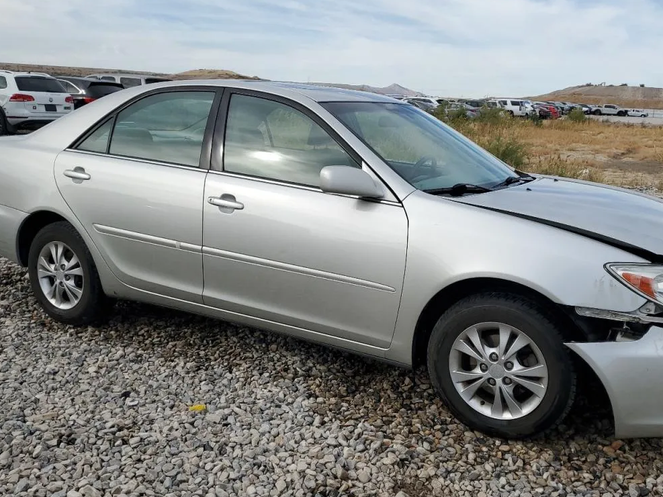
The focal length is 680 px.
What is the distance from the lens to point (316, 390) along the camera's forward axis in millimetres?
3821

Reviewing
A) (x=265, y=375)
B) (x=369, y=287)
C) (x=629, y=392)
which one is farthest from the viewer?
(x=265, y=375)

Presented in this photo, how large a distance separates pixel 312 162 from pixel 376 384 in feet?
4.34

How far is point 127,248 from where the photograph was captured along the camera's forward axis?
4.19 meters

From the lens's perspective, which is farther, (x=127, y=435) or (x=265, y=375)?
(x=265, y=375)

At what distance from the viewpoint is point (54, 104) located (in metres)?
17.8

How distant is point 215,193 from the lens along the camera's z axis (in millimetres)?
3824

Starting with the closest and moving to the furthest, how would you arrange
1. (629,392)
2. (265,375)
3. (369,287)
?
1. (629,392)
2. (369,287)
3. (265,375)

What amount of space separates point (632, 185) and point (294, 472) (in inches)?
435

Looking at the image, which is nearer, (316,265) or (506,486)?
(506,486)

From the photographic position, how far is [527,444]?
3244 mm

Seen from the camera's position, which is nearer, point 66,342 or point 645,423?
point 645,423

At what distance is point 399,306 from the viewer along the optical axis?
332cm

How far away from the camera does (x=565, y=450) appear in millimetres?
3210

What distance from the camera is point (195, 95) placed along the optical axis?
4.21 meters

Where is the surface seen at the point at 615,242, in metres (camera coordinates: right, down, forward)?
(1.28, -0.03, 3.00)

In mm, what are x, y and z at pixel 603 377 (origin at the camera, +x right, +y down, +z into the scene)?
(1178, 557, 2871)

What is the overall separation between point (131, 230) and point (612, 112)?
2529 inches

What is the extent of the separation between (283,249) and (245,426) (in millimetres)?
931

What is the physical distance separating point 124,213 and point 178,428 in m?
1.41

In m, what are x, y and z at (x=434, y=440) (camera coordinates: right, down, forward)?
(0.51, 0.95, 3.33)

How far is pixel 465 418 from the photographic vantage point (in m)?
3.27

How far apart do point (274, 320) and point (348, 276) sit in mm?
605
